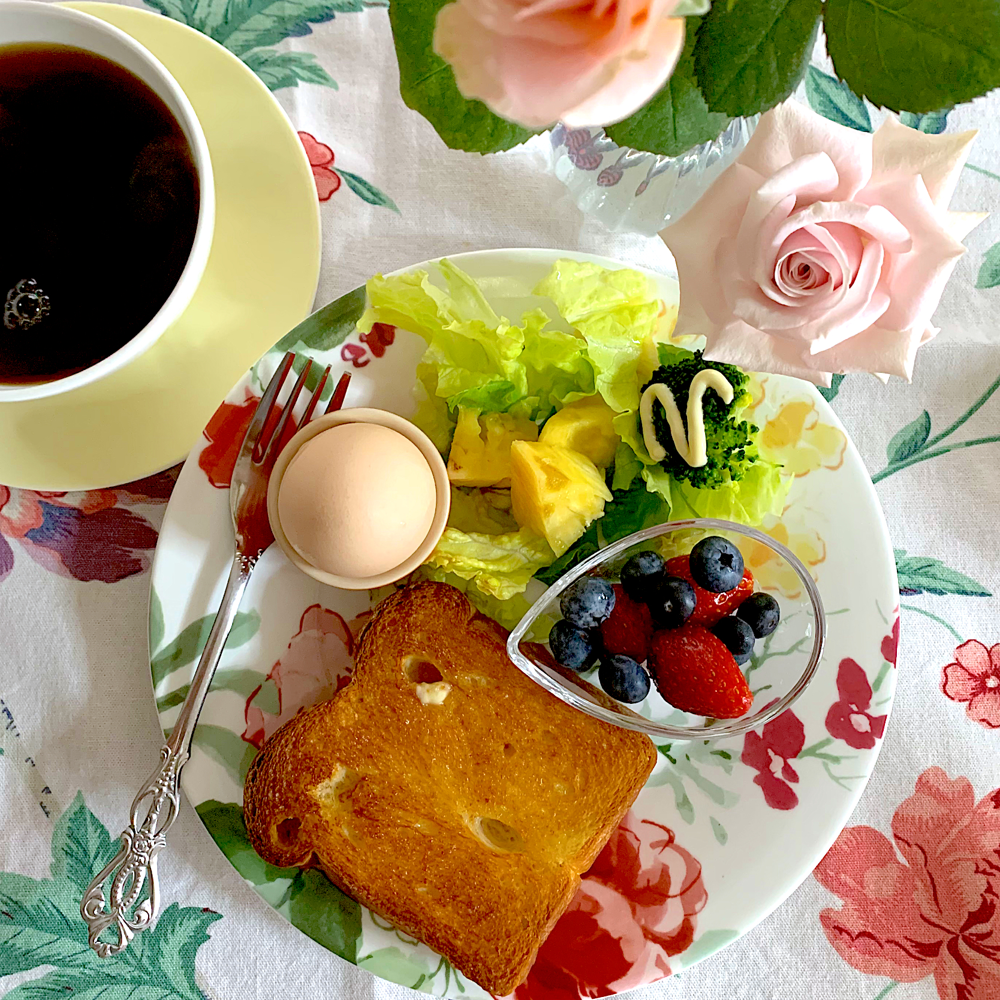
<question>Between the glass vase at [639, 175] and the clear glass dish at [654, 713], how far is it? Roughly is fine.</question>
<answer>16cm</answer>
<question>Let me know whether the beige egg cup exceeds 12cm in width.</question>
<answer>Nope</answer>
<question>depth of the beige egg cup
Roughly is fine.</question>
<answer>36cm</answer>
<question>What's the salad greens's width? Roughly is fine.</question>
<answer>10cm</answer>
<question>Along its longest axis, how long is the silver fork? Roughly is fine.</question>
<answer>18cm</answer>
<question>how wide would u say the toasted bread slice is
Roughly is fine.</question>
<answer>9cm</answer>
